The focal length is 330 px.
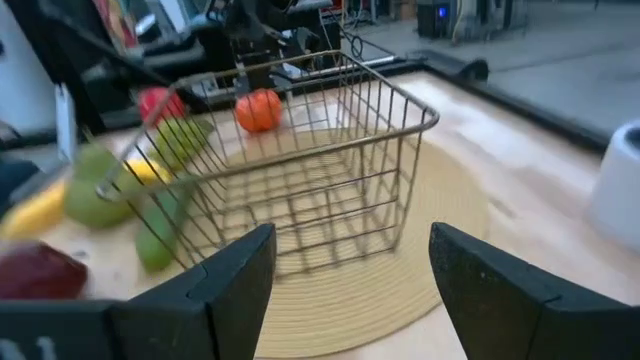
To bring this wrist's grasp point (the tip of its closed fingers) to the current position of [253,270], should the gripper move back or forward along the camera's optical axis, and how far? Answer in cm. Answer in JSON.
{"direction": "back", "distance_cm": 2.6}

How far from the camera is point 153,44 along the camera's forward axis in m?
1.179

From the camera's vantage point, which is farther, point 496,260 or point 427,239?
point 427,239

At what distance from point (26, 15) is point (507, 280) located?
838 millimetres

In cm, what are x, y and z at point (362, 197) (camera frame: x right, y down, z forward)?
(4.3, 1.6, 35.9)

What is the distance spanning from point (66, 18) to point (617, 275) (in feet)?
2.923

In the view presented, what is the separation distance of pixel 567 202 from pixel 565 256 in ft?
0.258

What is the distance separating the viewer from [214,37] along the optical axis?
3.359 ft

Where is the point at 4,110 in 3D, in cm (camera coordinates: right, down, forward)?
(-330.1, -75.1, 333.1)

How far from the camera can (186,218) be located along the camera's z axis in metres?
0.370

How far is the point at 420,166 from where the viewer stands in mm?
397

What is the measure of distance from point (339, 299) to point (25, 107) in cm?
452.6

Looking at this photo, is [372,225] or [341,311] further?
[372,225]

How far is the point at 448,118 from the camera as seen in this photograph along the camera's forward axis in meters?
0.511

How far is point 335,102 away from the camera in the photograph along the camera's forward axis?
0.649m

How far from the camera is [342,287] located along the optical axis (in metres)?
0.260

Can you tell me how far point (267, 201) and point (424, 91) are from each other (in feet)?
1.368

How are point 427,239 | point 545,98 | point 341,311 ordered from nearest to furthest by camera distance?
point 341,311 → point 427,239 → point 545,98

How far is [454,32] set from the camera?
12.563ft

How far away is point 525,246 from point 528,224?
0.099 ft

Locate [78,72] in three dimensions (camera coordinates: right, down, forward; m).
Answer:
(-0.500, -0.225, 0.655)

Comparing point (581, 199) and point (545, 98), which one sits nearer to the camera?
point (581, 199)

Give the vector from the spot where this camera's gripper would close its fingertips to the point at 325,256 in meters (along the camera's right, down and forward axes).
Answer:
(-0.009, 0.047, 0.183)

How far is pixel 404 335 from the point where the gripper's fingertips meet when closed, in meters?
0.145

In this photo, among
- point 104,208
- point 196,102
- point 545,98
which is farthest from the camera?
point 545,98

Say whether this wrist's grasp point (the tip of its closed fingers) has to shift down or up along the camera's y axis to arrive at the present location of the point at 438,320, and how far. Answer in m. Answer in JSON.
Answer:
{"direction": "down", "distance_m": 0.077}

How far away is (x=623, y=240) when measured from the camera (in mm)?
255
